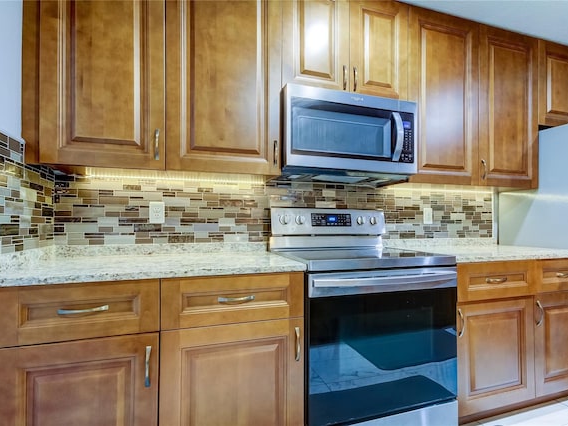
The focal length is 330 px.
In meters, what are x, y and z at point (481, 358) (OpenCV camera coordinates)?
(0.97, 0.72, 1.62)

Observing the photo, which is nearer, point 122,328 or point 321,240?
point 122,328

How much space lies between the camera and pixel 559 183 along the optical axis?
2054mm

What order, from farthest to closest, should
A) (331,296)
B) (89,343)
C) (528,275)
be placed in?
(528,275), (331,296), (89,343)

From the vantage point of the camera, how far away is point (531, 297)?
5.70 feet

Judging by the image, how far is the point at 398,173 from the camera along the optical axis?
1.70 meters

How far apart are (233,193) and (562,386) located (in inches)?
82.3

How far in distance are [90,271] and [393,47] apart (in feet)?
5.87

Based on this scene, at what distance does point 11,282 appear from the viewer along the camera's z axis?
0.99 metres

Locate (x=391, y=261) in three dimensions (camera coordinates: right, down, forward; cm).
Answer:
(46, 21, 142)

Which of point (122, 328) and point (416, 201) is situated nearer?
point (122, 328)

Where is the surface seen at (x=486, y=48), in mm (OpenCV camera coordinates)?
(1232, -1000, 2002)

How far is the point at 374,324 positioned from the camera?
140 centimetres

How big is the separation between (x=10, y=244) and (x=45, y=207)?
33 cm

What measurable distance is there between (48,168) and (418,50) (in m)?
1.98

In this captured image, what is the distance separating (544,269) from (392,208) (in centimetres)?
86

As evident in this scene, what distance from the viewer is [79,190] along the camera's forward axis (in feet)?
5.24

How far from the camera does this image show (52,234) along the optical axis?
60.8 inches

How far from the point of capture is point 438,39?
1898mm

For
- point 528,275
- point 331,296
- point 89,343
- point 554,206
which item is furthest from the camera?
point 554,206

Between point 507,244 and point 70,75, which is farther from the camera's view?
point 507,244

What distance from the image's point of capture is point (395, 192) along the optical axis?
2.14 meters

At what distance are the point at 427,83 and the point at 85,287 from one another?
192 cm
